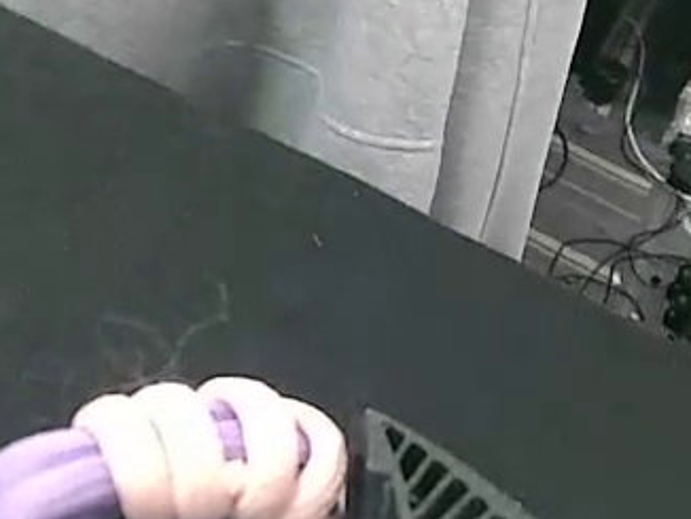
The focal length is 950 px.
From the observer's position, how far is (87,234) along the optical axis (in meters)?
0.298

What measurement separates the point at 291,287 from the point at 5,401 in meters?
0.089

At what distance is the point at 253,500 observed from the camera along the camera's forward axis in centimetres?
10.7

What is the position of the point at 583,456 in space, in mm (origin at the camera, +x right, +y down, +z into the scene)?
(74, 61, 289)

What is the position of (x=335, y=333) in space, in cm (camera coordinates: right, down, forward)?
(-0.3, 2.3, 29.7)

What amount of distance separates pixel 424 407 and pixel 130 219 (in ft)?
0.357

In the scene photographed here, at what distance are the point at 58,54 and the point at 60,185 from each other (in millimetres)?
54

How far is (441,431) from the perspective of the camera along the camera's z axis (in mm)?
285

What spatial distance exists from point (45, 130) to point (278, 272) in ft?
0.286

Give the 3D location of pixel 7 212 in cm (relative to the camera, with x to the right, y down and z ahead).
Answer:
(-10.1, -1.4, 29.7)

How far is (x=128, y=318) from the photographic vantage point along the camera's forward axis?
0.286 m

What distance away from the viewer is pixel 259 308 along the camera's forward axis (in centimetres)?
29.7

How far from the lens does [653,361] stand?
31.5cm

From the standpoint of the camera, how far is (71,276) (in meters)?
0.289

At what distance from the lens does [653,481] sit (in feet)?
0.949

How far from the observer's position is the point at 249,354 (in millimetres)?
287
